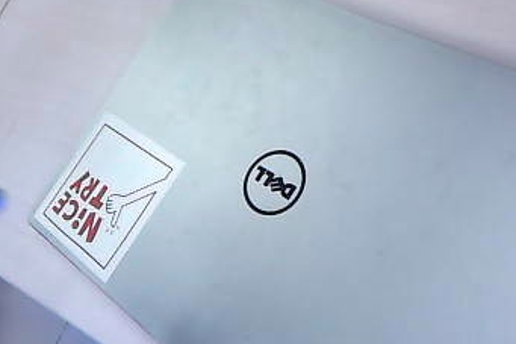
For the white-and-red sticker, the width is 95 mm.
